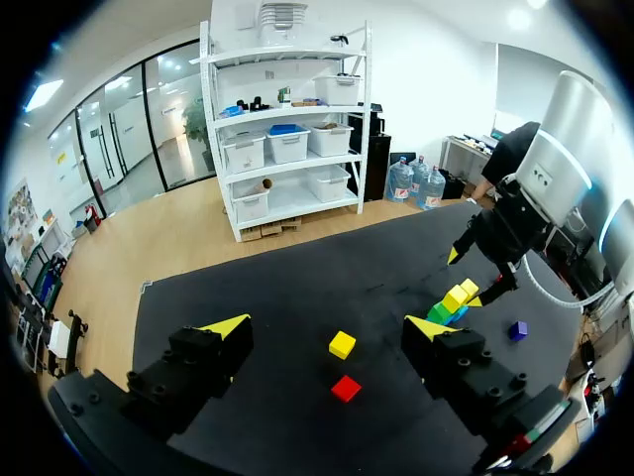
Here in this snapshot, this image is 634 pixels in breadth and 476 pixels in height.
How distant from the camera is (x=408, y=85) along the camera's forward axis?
5.363 ft

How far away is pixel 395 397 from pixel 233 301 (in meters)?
0.339

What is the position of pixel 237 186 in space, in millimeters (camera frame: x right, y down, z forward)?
(-713, -444, 1523)

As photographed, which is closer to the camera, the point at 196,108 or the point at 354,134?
the point at 354,134

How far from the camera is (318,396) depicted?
0.812 ft

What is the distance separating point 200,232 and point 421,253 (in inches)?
76.29

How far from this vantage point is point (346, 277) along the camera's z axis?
42.9 centimetres

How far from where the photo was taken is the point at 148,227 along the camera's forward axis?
72.10 inches

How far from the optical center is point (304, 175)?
2.003 m

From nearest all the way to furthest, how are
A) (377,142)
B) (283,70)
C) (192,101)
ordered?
(283,70)
(377,142)
(192,101)

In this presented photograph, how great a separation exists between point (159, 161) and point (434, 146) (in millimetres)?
3859

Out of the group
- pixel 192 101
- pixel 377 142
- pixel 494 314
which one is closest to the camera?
pixel 494 314

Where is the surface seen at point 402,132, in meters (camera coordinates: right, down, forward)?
(0.851, -1.226, 1.984)

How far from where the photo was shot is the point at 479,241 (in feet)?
0.708

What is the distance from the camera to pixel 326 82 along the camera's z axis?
112.4cm

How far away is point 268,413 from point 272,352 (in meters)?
0.106

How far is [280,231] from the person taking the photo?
1706 millimetres

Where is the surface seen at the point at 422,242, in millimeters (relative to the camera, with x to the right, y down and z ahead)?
(255, 0, 513)

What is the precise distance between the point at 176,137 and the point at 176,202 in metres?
0.979

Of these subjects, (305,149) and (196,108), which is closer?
(305,149)

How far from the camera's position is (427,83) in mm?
1644

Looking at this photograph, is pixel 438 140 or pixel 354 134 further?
pixel 438 140

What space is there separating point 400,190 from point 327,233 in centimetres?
94.9
